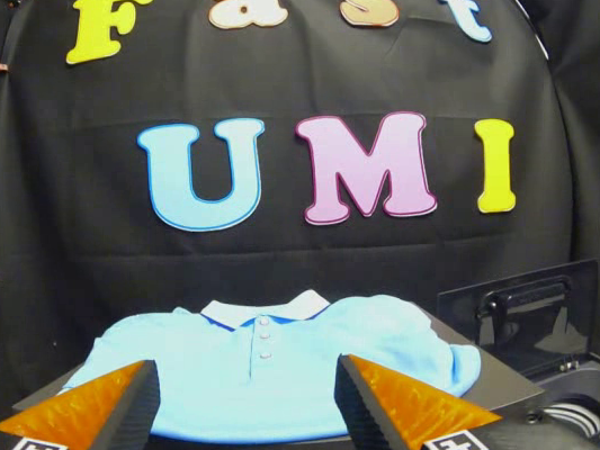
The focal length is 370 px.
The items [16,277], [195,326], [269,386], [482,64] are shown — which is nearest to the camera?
[269,386]

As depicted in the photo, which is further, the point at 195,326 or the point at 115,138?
the point at 115,138

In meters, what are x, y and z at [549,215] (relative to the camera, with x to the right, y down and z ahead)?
(0.861, -0.028, 1.049)

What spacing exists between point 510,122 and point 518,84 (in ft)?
0.600

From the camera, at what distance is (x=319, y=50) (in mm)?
953

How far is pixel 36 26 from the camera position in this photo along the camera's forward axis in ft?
2.742

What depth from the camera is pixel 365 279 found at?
979 mm

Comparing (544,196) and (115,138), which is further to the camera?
(544,196)

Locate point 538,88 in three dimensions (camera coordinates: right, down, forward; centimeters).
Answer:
(89.1, -54.3, 104.1)

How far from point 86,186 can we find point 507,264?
4.195ft

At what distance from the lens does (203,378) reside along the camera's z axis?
0.278 metres

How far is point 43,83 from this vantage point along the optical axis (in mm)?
855

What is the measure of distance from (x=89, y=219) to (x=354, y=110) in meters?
0.808

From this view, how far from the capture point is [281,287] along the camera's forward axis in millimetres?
955

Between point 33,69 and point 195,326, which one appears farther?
point 33,69

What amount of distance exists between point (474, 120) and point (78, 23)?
1.310 metres

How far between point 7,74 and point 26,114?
192 mm

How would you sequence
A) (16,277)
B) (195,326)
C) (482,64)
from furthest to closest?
1. (482,64)
2. (16,277)
3. (195,326)

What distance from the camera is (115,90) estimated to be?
34.89 inches

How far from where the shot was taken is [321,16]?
0.952 metres

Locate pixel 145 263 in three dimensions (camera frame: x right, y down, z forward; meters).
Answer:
(-0.405, 0.122, 0.913)

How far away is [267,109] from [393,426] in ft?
3.128

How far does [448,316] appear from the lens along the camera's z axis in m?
0.526
